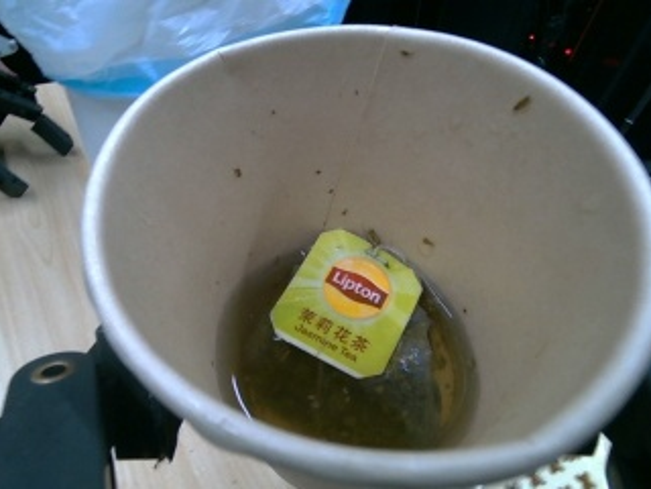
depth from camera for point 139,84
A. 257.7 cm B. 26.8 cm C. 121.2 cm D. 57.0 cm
B.
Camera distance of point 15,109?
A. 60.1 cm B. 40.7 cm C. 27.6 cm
B.
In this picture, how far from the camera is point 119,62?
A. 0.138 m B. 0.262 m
B.
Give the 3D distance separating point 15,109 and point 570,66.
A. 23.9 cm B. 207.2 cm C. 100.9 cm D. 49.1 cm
B.
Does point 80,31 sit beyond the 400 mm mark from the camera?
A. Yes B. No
B.
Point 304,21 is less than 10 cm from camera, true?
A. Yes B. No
B.
